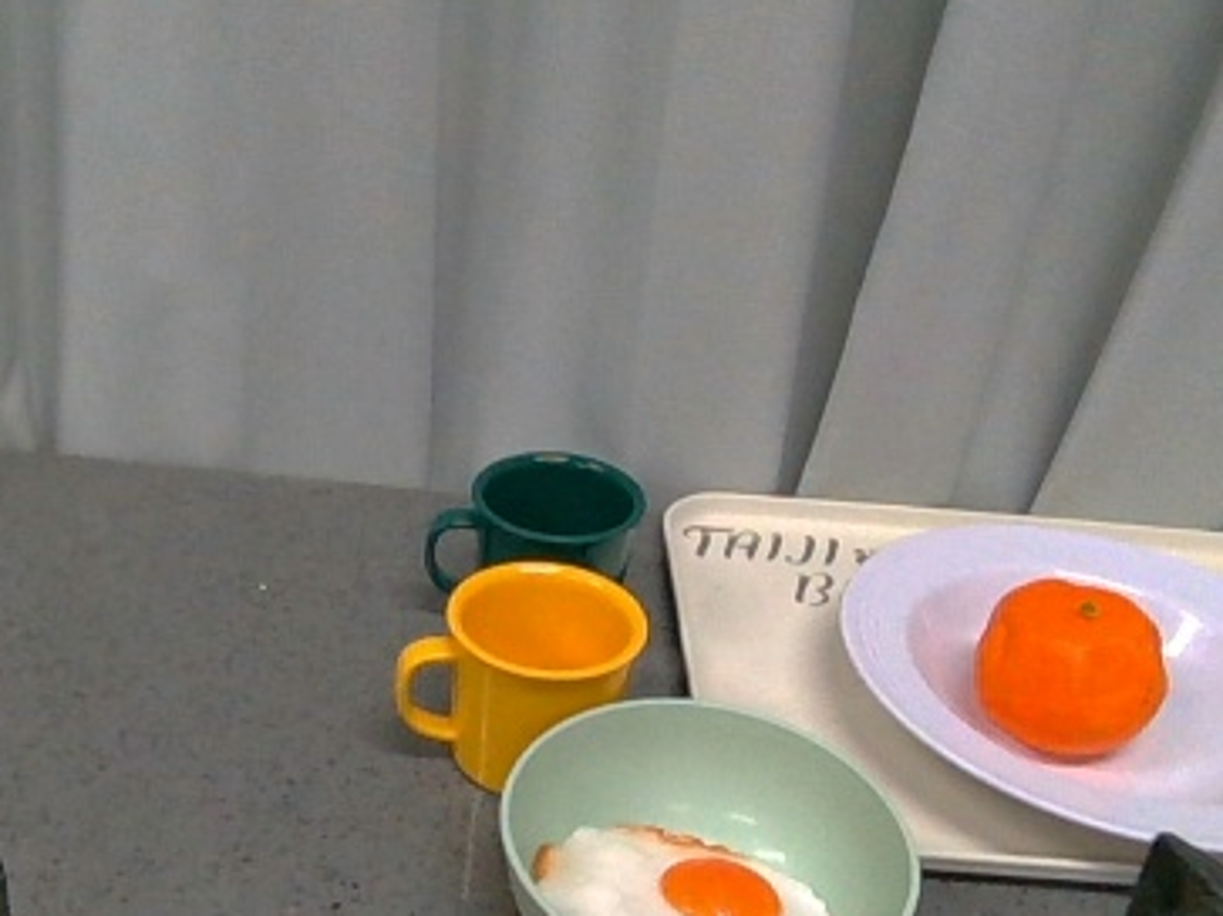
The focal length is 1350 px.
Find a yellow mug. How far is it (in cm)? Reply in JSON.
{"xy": [544, 644], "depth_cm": 53.2}
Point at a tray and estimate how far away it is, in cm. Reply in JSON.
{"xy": [759, 567], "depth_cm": 67.4}
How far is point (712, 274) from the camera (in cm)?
64.6
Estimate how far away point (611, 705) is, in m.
0.483
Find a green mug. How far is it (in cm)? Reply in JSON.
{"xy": [544, 506], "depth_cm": 61.5}
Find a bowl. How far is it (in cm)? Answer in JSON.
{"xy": [746, 779], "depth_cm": 47.9}
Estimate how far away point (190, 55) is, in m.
0.619
